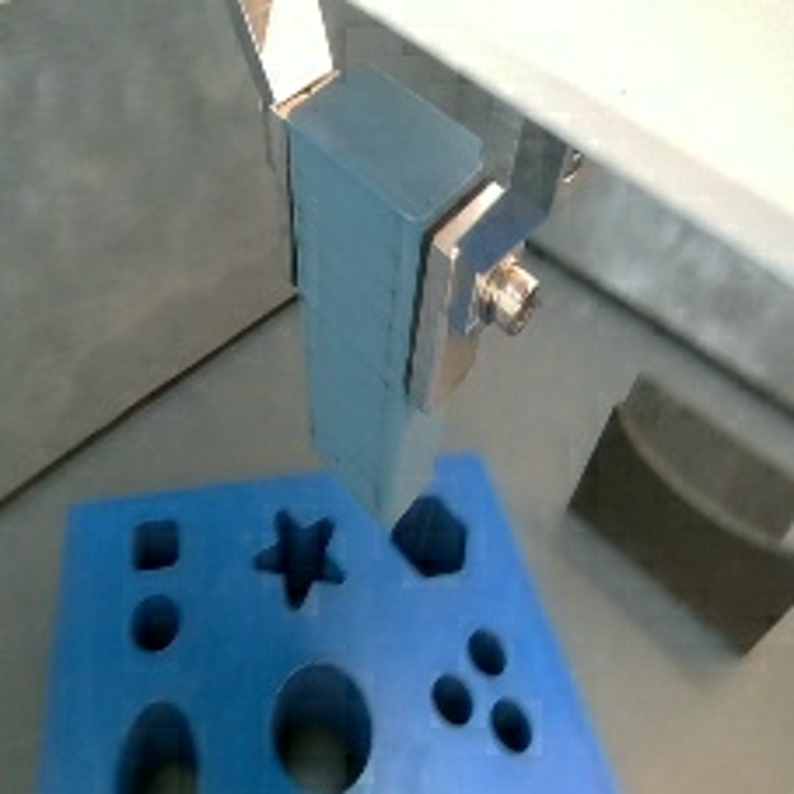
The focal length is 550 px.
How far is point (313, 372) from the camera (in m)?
0.17
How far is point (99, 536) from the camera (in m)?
0.27
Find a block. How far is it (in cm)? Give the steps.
Position in the image: (250, 673)
Edge pixels: (54, 661), (561, 661)
Size in pixels = 561 - 54 = 507 px
Actual size ≈ 22.9 cm
Distance = focal length * actual size / size in pixels = 550 * 22.9 / 507 = 24.8 cm
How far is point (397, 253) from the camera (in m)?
0.11
